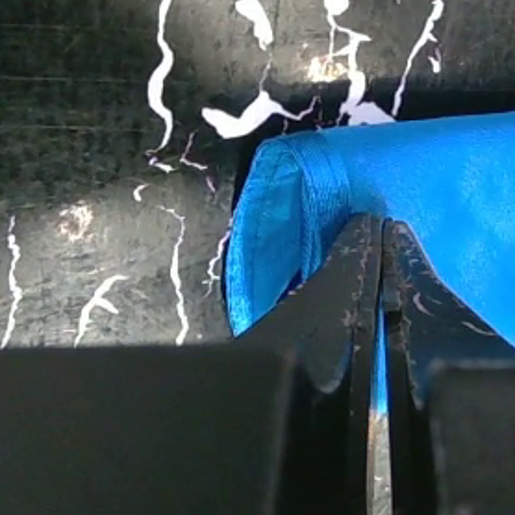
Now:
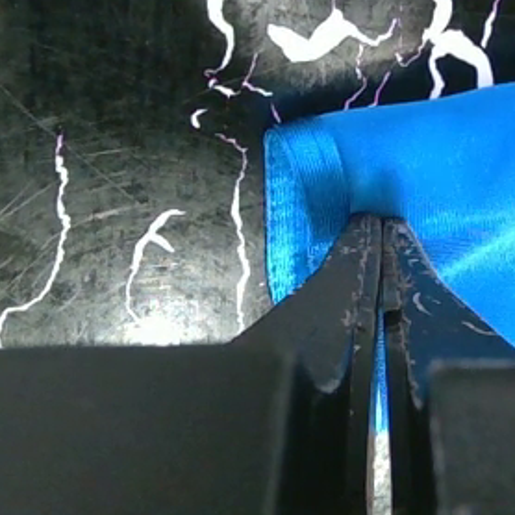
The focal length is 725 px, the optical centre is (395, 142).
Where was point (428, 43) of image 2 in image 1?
[345, 115]
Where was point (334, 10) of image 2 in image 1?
[261, 92]
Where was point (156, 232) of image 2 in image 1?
[101, 296]
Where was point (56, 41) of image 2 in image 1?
[10, 134]
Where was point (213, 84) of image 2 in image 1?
[154, 162]
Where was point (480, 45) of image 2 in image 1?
[391, 114]
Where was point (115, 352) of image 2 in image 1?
on the gripper
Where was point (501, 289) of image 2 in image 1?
hidden
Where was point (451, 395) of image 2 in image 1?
on the gripper
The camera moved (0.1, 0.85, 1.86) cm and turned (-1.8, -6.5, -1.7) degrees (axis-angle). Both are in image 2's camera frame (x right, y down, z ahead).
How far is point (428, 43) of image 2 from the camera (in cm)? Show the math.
In image 1: (345, 115)
Lens distortion: small
Corrected for the turn = (345, 115) rotated by (1.8, 6.5, 1.7) degrees = (428, 92)
Disparity in y = 92 − 43 = 49 px
Pixels from centre = 92 − 142 = -50 px
Depth = (focal length × move down − pixels from centre × move ahead) ÷ disparity = (725 × 0.85 − (-50) × 1.86) ÷ 49 = (616.25 − (-93)) ÷ 49 = 709.25 ÷ 49 = 14.5 cm
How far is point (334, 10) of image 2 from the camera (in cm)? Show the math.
In image 1: (261, 92)
Lens distortion: small
Corrected for the turn = (261, 92) rotated by (1.8, 6.5, 1.7) degrees = (346, 67)
Disparity in y = 67 − 10 = 57 px
Pixels from centre = 67 − 142 = -75 px
Depth = (focal length × move down − pixels from centre × move ahead) ÷ disparity = (725 × 0.85 − (-75) × 1.86) ÷ 57 = (616.25 − (-139.5)) ÷ 57 = 755.75 ÷ 57 = 13.3 cm
